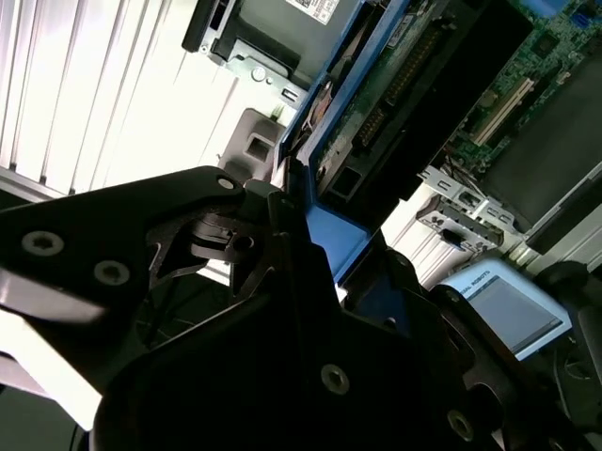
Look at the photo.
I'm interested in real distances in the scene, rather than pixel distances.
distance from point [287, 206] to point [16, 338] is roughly 0.07 m
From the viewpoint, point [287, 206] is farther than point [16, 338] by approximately 0.05 m.
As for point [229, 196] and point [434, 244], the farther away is point [434, 244].
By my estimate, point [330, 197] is 0.13 m from the camera.
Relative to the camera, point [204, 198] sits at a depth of 0.10 m.
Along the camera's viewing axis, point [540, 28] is 0.39 m out.
